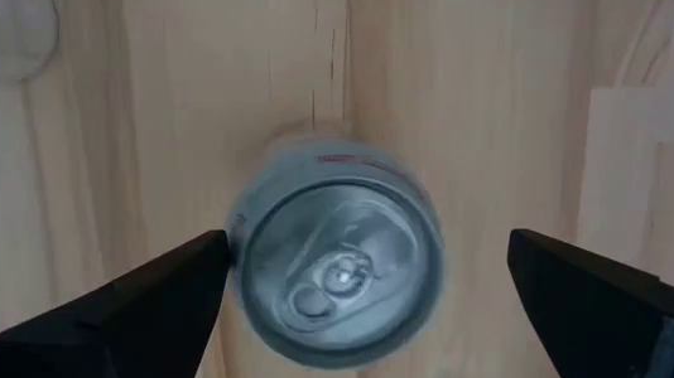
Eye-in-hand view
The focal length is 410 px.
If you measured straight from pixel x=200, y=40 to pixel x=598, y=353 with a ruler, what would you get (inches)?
7.9
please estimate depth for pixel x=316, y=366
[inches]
4.4
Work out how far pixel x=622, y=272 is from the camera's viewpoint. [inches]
3.1
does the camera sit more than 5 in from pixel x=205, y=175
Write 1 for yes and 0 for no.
1
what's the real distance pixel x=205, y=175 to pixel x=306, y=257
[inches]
5.2
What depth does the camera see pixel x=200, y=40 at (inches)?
8.0
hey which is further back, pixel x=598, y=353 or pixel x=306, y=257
pixel x=306, y=257
